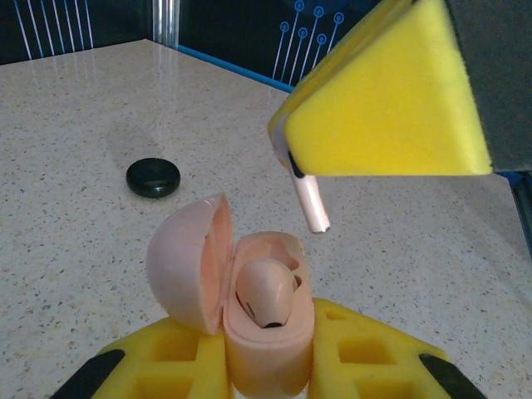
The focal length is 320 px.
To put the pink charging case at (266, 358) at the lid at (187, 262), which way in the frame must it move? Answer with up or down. up
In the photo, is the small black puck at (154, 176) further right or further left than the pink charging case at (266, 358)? left
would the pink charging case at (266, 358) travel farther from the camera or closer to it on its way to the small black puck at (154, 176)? farther
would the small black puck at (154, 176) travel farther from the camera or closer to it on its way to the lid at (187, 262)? closer
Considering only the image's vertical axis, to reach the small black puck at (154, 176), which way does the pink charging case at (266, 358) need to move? up
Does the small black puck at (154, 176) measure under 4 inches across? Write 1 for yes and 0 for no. 1
